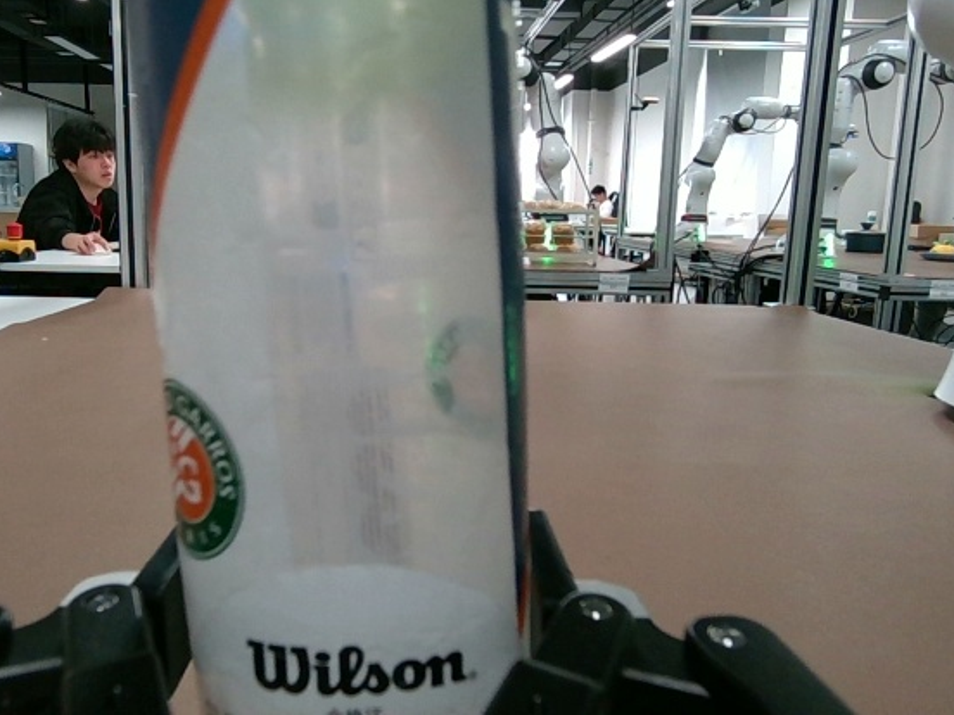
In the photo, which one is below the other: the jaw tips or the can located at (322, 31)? The jaw tips.
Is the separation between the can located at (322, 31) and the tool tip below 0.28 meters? Yes.
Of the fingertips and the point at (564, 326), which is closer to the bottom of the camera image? The fingertips.
